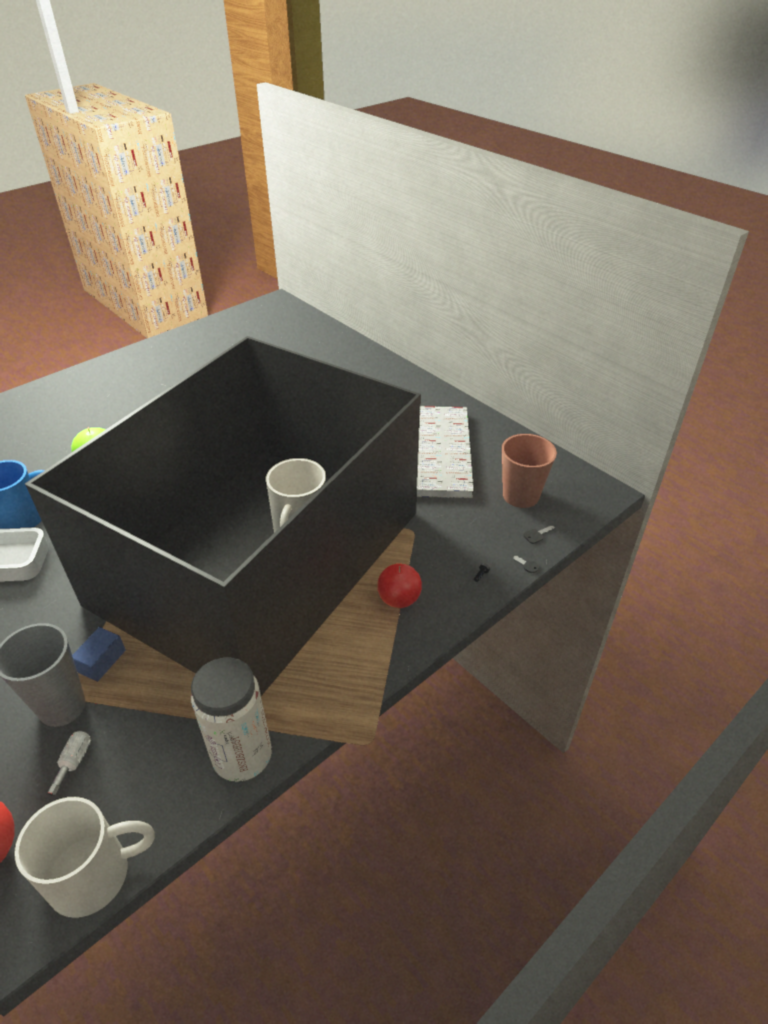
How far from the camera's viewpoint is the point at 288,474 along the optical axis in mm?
1045

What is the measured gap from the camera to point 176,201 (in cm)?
287.6

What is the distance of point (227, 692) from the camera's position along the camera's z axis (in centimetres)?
70.2

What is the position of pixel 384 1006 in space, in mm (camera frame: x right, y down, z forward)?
(1, 917, 1318)

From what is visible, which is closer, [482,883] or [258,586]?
[258,586]

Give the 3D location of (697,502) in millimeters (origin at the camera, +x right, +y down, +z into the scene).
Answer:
(1029, -31, 2333)

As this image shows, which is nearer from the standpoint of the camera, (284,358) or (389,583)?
(389,583)

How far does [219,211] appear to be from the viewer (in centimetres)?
421.7

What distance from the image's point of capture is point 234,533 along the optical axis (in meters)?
1.07

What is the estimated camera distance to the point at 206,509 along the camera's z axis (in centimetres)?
110.9

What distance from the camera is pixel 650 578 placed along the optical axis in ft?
6.86

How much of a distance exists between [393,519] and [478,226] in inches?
19.72

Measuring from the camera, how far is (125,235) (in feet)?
9.21

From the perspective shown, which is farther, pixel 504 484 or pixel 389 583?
pixel 504 484

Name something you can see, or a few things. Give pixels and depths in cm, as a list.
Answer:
- jar [231,718]: 70.2 cm

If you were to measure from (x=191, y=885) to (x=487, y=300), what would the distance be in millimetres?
1297

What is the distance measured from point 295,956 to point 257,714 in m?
0.92

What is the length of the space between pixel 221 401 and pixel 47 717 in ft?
1.62
